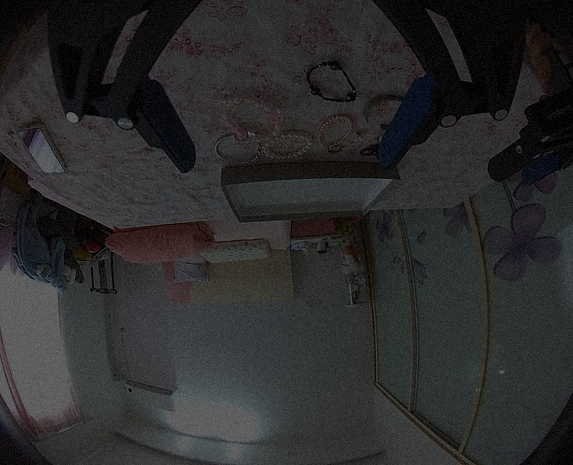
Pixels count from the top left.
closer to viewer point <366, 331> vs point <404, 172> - point <404, 172>
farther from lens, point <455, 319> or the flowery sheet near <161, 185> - point <455, 319>
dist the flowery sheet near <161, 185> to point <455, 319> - 157 cm
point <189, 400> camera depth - 199 cm
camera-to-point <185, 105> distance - 21 cm
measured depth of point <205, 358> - 216 cm
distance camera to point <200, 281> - 224 cm
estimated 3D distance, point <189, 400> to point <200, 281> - 165 cm
